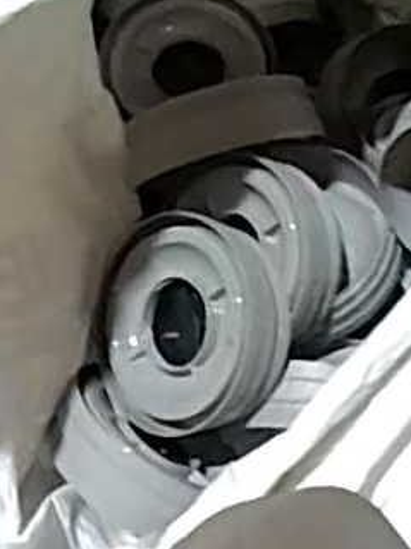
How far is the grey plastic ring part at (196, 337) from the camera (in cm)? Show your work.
Edges: (184, 212), (184, 437)
Physical span ≈ 16.6 cm
Span in the image = 437 - 212 = 225 px
Focal length ≈ 1020 px
Distance = focal length · physical span / span in the image = 1020 · 16.6 / 225 = 75.3 cm
